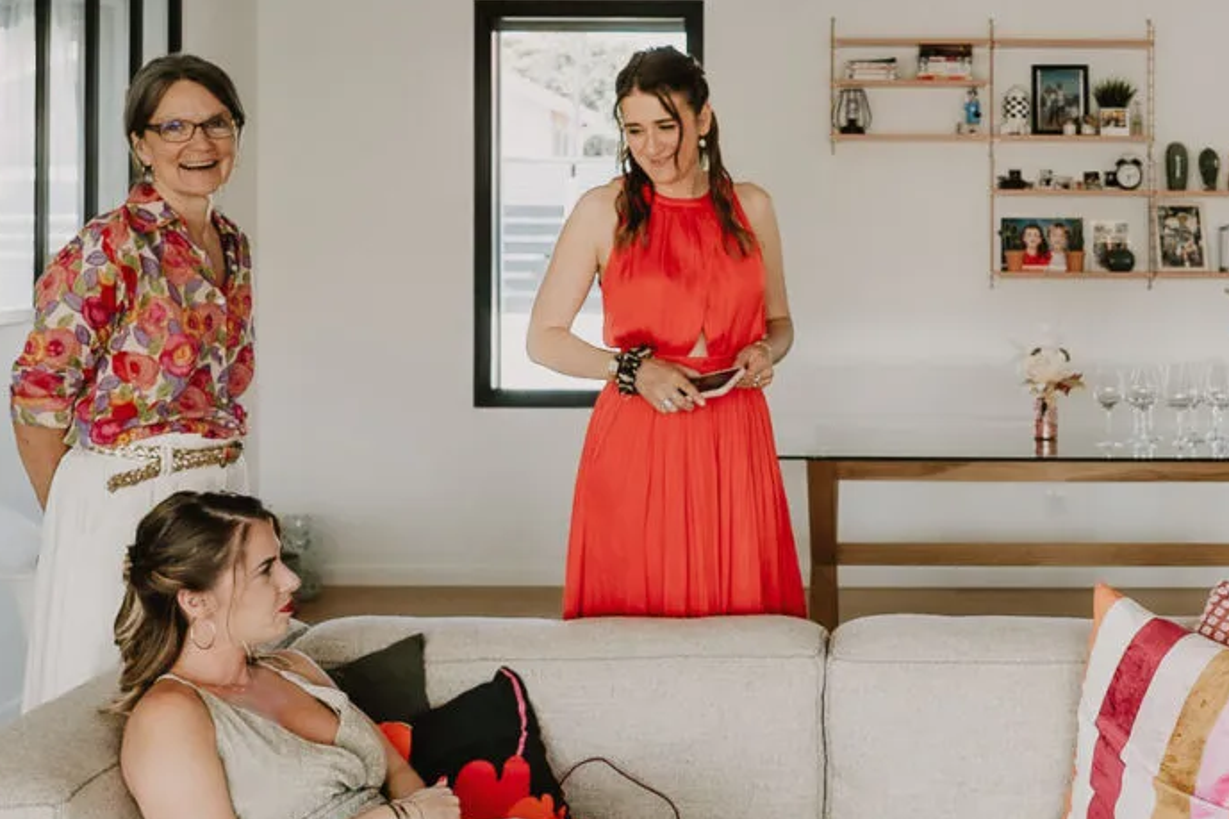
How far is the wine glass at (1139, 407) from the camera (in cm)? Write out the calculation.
Opposite edges: (1141, 367), (1136, 456)
Actual size: about 26.7 cm
Apparent size = sqrt((1141 - 1136)^2 + (456 - 367)^2) = 89 px
Focal length: about 2120 px
Depth = focal length * actual size / apparent size = 2120 * 26.7 / 89 = 636.0 cm
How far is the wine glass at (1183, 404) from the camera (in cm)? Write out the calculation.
Opposite edges: (1185, 363), (1180, 456)
Actual size: about 28.1 cm
Apparent size = sqrt((1185 - 1180)^2 + (456 - 363)^2) = 93 px
Depth = focal length * actual size / apparent size = 2120 * 28.1 / 93 = 640.6 cm
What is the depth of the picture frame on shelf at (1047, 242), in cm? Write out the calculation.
Opposite edges: (1000, 243), (1085, 243)
Actual size: about 33.6 cm
Apparent size = 1085 - 1000 = 85 px
Depth = focal length * actual size / apparent size = 2120 * 33.6 / 85 = 838.0 cm
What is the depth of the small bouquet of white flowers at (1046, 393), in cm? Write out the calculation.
Opposite edges: (1035, 345), (1052, 455)
Actual size: about 33.9 cm
Apparent size = sqrt((1052 - 1035)^2 + (455 - 345)^2) = 111 px
Depth = focal length * actual size / apparent size = 2120 * 33.9 / 111 = 647.5 cm
